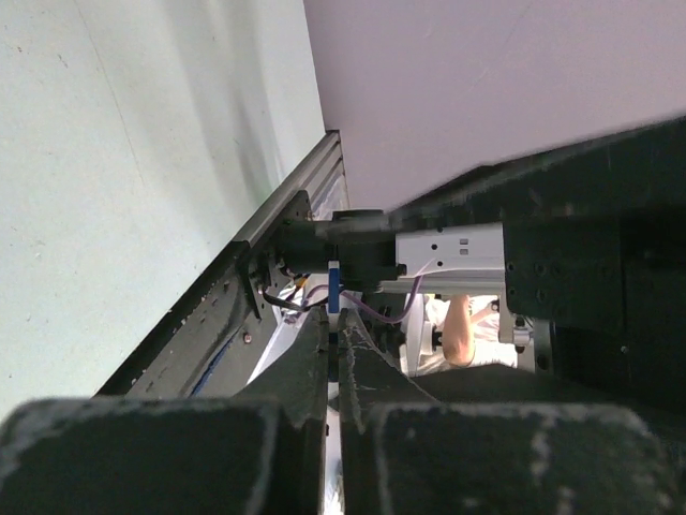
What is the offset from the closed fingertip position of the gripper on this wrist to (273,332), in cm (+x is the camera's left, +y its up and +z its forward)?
(7.9, -6.8, 39.2)

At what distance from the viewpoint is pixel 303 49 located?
2.117 ft

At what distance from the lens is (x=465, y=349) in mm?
1255

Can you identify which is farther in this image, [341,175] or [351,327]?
[341,175]

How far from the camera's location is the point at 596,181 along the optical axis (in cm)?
11.7

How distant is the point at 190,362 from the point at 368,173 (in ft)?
1.719

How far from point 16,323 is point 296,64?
0.490 metres

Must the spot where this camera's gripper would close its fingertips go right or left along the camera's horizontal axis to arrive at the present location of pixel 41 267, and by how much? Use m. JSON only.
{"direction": "left", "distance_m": 0.164}

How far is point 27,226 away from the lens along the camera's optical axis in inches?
9.58

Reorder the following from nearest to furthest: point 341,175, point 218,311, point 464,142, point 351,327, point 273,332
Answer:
1. point 351,327
2. point 218,311
3. point 273,332
4. point 464,142
5. point 341,175

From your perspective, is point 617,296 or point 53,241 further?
point 53,241

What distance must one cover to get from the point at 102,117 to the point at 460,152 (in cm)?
58.5

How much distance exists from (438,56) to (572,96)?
20.3 cm

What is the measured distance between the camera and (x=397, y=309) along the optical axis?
0.773m

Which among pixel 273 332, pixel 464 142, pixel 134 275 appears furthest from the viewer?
pixel 464 142

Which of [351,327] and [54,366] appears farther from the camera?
[54,366]

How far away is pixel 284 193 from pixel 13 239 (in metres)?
0.357

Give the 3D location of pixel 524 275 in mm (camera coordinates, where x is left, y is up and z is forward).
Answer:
(-67, -7, 171)

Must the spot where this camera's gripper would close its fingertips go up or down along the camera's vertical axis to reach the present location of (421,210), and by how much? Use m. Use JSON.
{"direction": "up", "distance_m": 0.033}

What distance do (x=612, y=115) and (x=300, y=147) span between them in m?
0.456

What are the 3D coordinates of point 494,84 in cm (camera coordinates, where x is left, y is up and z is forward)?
(-22.6, 25.8, 68.6)

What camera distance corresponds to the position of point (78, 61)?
10.86 inches

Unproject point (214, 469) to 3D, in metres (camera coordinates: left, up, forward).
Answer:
(0.009, -0.015, 0.032)

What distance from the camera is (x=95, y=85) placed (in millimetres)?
288

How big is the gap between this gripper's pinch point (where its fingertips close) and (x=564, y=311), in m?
0.077

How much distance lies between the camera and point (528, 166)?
12.5cm

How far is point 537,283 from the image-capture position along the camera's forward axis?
16.5 centimetres
